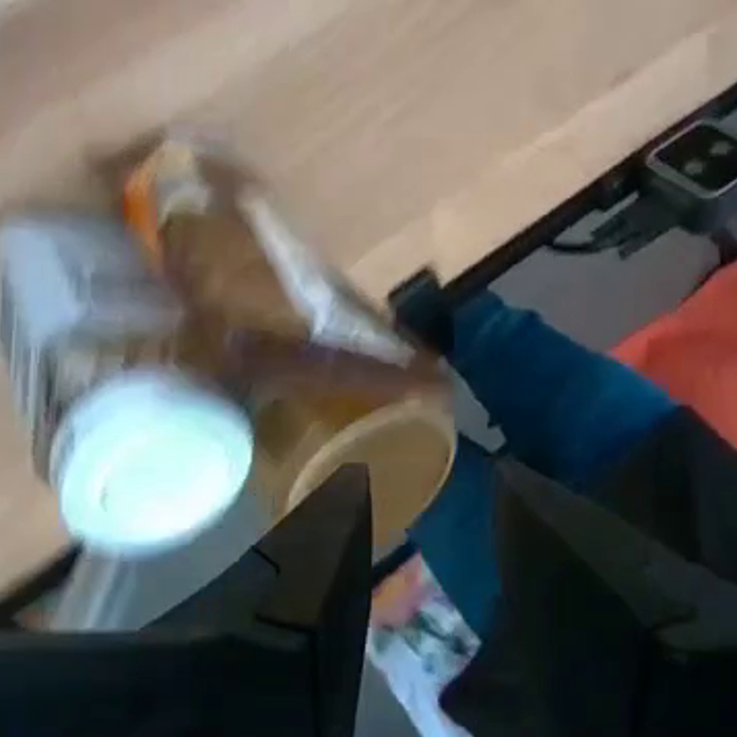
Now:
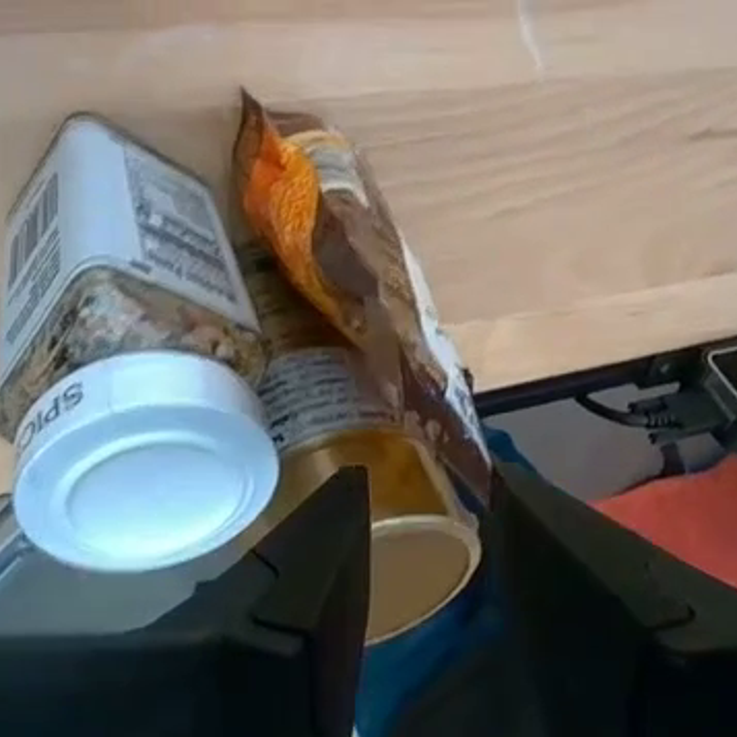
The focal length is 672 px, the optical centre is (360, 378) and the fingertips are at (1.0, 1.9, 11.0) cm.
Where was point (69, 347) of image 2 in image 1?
[60, 401]
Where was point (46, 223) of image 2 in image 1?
[11, 316]
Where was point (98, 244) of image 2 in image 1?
[48, 320]
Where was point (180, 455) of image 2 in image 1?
[165, 445]
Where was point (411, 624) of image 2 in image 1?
[423, 507]
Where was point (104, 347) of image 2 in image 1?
[82, 390]
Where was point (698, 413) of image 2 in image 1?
[656, 214]
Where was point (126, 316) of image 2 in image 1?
[87, 364]
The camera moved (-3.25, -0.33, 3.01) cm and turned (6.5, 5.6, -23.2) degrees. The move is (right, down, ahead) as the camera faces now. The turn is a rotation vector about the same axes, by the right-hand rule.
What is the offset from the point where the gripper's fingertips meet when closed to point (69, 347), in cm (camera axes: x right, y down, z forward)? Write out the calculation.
Same point in image 1: (60, 401)
Lens distortion: small
With the camera's turn undone = (60, 401) rotated by (-6.5, -5.6, 23.2) degrees = (-20, 339)
Disparity in x = -20 - 69 = -89 px
Pixels from centre = -20 - 360 = -380 px
Depth = (focal length × move right - pixels from centre × move ahead) / disparity = (672 × (-3.25) - (-380) × 3.01) / (-89) = (-2184 - (-1143.8)) / (-89) = -1040.2 / (-89) = 11.7 cm
Right of the camera = (x - centre x) × depth / focal length = (69 - 360) × 11.7 / 672 = -5.1 cm
Down from the camera = (y - centre y) × depth / focal length = (347 - 378) × 11.7 / 672 = -0.5 cm
From the fingertips = (right, down, depth) - fingertips = (-5.1, -0.5, 11.7) - (1.0, 1.9, 11.0) = (-6.1, -2.4, 0.7) cm
If I closed now, would that point be between the fingertips? no
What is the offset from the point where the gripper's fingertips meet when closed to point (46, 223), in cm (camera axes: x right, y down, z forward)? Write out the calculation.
Same point in image 1: (11, 316)
Lens distortion: small
With the camera's turn undone = (11, 316) rotated by (-6.5, -5.6, 23.2) degrees = (-28, 238)
Disparity in x = -28 - 46 = -74 px
Pixels from centre = -28 - 360 = -388 px
Depth = (focal length × move right - pixels from centre × move ahead) / disparity = (672 × (-3.25) - (-388) × 3.01) / (-74) = (-2184 - (-1167.88)) / (-74) = -1016.12 / (-74) = 13.7 cm
Right of the camera = (x - centre x) × depth / focal length = (46 - 360) × 13.7 / 672 = -6.4 cm
Down from the camera = (y - centre y) × depth / focal length = (223 - 378) × 13.7 / 672 = -3.2 cm
From the fingertips = (right, down, depth) - fingertips = (-6.4, -3.2, 13.7) - (1.0, 1.9, 11.0) = (-7.4, -5.1, 2.7) cm
If I closed now, would that point be between the fingertips? no
